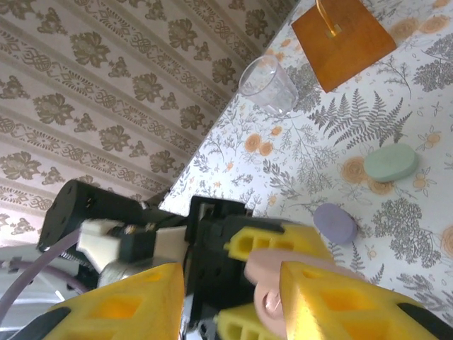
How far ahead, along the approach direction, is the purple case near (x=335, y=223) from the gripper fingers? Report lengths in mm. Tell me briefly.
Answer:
Approx. 225 mm.
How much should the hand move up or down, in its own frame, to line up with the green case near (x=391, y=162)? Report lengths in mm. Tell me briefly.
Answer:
Move 64 mm down.
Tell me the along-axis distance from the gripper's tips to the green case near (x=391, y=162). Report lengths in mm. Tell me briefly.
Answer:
The green case near (x=391, y=162): 241 mm.
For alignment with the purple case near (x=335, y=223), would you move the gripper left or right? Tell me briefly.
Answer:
I'd say right.
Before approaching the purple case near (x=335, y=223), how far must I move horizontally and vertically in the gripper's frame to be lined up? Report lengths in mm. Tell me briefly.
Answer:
It's 139 mm to the right and 143 mm down.
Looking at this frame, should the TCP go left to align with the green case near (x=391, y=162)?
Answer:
No.
